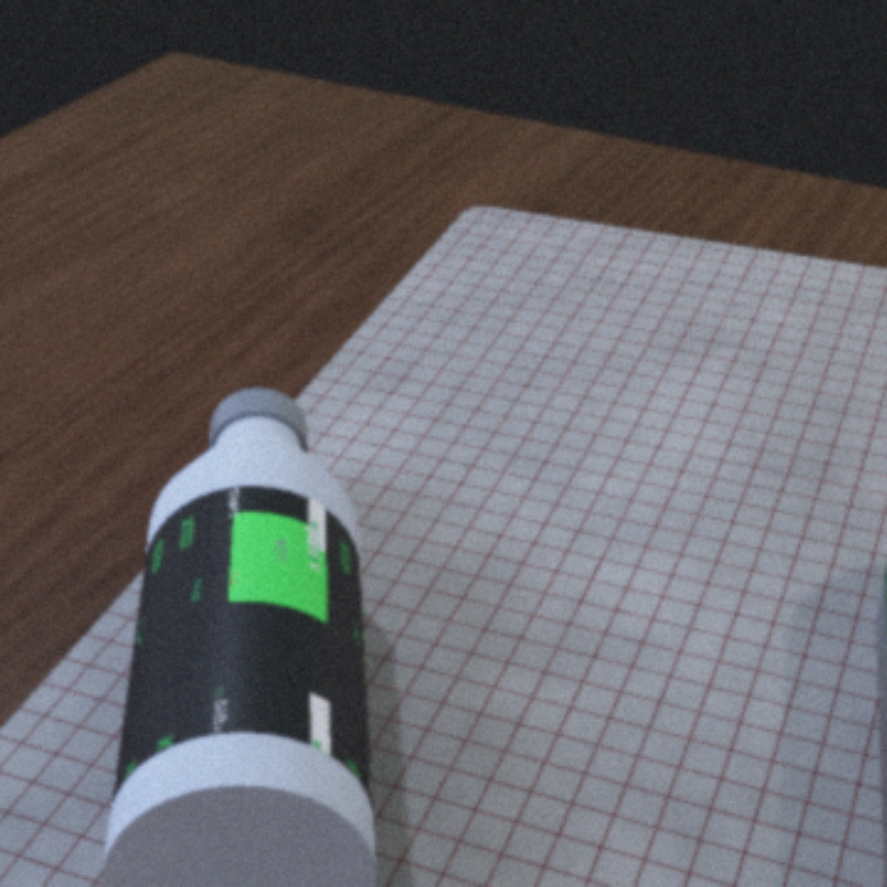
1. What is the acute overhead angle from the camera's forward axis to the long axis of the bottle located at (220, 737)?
Approximately 4°
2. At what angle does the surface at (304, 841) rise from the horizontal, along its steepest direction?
Approximately 90°
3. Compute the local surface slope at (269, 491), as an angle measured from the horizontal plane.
Approximately 13°
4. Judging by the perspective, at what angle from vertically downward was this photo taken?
Approximately 56°
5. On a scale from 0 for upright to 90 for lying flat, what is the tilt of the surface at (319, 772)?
Approximately 51°
